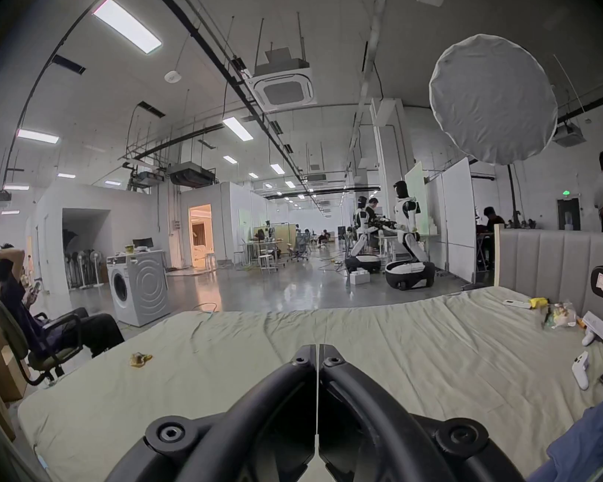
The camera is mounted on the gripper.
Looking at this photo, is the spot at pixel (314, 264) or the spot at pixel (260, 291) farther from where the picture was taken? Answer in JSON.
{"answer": "spot at pixel (314, 264)"}
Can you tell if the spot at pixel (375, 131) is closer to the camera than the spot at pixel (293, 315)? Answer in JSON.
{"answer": false}
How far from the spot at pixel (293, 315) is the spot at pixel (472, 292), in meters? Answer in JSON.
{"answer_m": 1.01}
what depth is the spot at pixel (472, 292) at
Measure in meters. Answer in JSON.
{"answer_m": 0.91}
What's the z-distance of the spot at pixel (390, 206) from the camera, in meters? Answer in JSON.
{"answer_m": 5.36}
